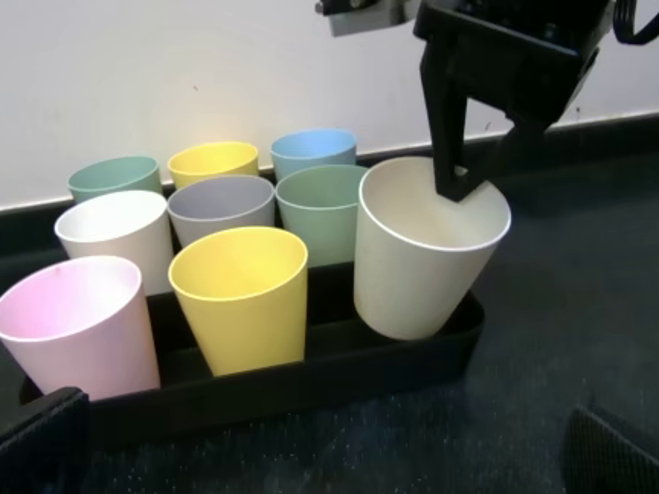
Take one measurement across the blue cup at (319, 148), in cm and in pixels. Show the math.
Physical size ~ 7.4 cm
Opposite edges: (273, 159), (355, 141)
Size in the image = sqrt((355 - 273)**2 + (159 - 141)**2) = 84 px
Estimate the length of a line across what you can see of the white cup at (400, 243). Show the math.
Physical size ~ 6.7 cm
Opposite edges: (357, 226), (477, 275)
Size in the image = sqrt((477 - 357)**2 + (275 - 226)**2) = 130 px
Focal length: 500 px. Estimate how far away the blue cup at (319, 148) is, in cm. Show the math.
Distance from the camera = focal length * physical size / size in the image = 500 * 7.4 / 84 = 44.0 cm
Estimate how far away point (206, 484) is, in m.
0.263
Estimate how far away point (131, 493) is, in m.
0.262
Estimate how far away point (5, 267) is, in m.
0.489
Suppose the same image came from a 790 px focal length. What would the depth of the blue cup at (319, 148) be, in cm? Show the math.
Distance from the camera = focal length * physical size / size in the image = 790 * 7.4 / 84 = 69.6 cm
